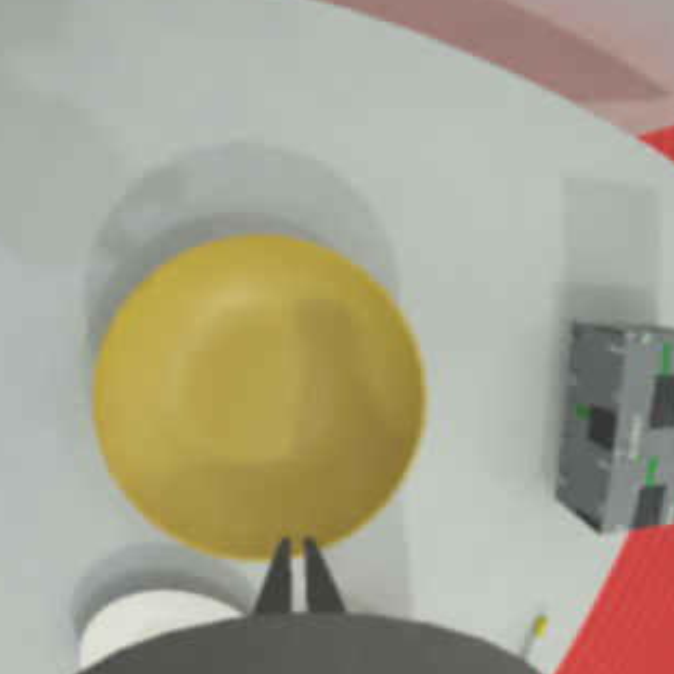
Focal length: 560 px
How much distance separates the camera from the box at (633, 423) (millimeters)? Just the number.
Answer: 298
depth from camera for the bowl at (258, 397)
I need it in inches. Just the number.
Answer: 12.9
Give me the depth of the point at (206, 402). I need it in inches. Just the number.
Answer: 12.8
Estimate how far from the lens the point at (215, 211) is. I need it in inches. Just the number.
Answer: 12.5
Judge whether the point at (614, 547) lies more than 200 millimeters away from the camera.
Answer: Yes.
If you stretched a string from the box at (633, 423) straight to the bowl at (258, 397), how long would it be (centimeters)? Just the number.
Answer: 22.3
